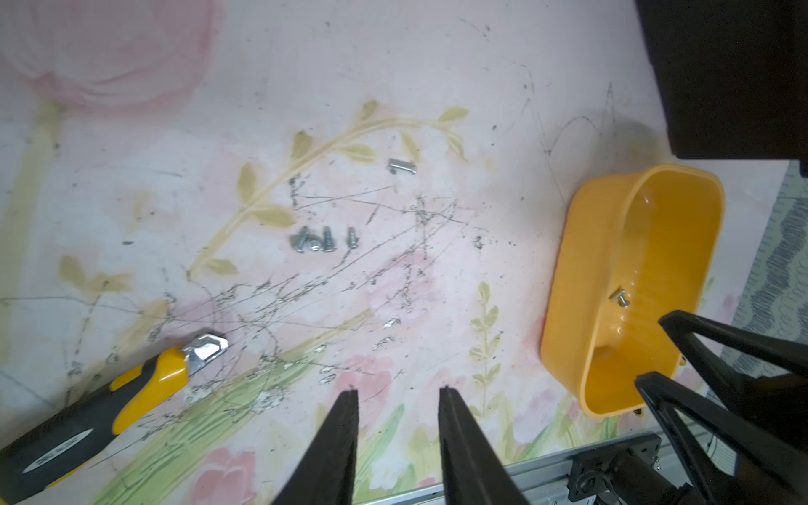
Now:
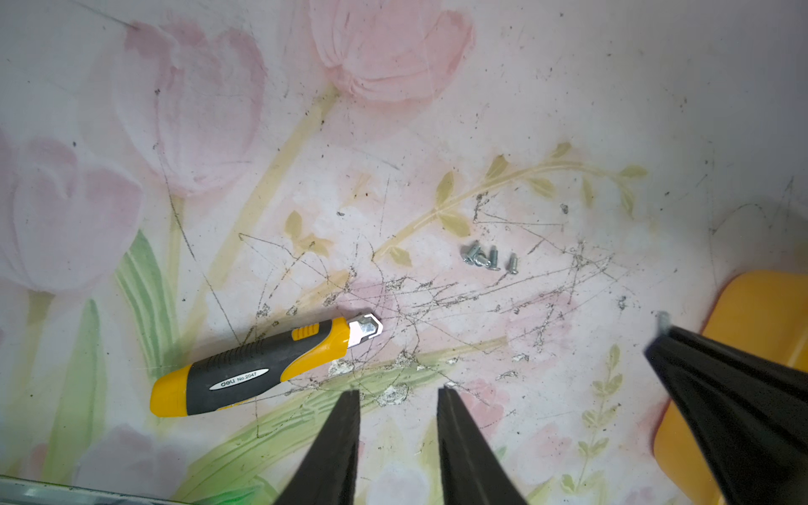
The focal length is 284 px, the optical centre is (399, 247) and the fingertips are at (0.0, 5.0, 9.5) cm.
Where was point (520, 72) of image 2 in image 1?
[292, 34]
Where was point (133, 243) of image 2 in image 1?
out of view
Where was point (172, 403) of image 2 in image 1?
out of view
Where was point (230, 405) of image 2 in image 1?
[60, 477]
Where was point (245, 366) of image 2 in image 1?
[60, 435]
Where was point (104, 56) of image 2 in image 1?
out of view
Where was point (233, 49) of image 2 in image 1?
out of view
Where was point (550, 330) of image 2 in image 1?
[414, 288]
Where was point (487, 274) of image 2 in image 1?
[329, 256]
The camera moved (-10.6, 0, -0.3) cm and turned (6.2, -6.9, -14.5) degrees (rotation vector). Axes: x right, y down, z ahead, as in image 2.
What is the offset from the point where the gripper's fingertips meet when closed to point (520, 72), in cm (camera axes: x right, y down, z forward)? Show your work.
In image 1: (292, 34)
Lens distortion: small
With the camera's turn undone = (292, 34) rotated by (-6.2, 6.9, 14.5) degrees = (382, 69)
Disparity in x = 382 − 520 = -138 px
Pixels from centre = 382 − 399 = -17 px
Depth = (focal length × move right − pixels from centre × move ahead) / disparity = (284 × (-10.6) − (-17) × (-0.3)) / (-138) = (-3010.4 − 5.1) / (-138) = -3015.5 / (-138) = 21.9 cm
Right of the camera ≈ 9.4 cm
Down from the camera ≈ -12.6 cm
Offset = (right, down, depth) − fingertips = (9.4, -12.6, 21.9) − (0.0, 5.0, 9.5) = (9.4, -17.6, 12.4) cm
Would the fingertips close on that exact spot? no
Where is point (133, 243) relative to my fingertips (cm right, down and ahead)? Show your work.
In image 1: out of view, so can't triangulate
Depth ≈ 18.7 cm
Right of the camera = (x − centre x) × depth / focal length = (133 − 399) × 18.7 / 284 = -17.5 cm
Down from the camera = (y − centre y) × depth / focal length = (243 − 247) × 18.7 / 284 = -0.3 cm
Offset = (right, down, depth) − fingertips = (-17.5, -0.3, 18.7) − (0.0, 5.0, 9.5) = (-17.5, -5.3, 9.2) cm
Would the fingertips close on that exact spot? no
